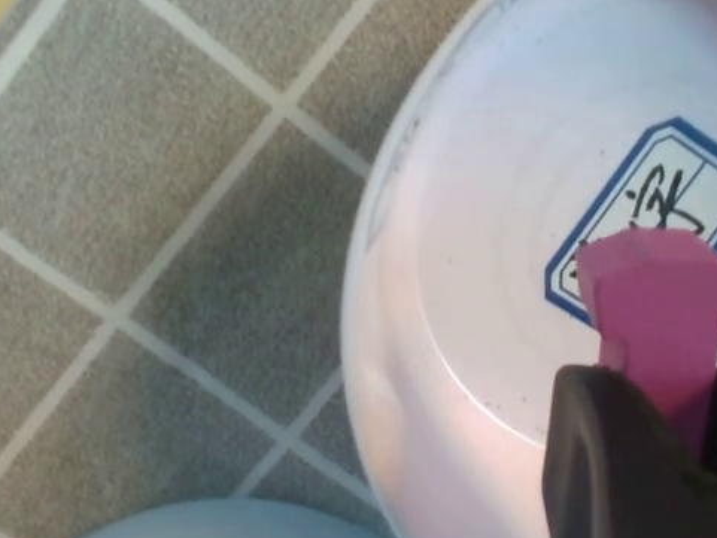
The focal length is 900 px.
- What depth does the camera see the pink bowl @ (470, 267) at? A rough figure will do.
- around 154 mm
- Camera distance of the spot at (602, 14)? A rough figure will do.
- around 145 mm
- Distance between the spot at (625, 336) and the pink bowl @ (470, 267) please
A rough figure will do.
- around 50 mm
- What's the distance from my viewpoint to the spot at (204, 239)? A rough figure will do.
- around 150 mm
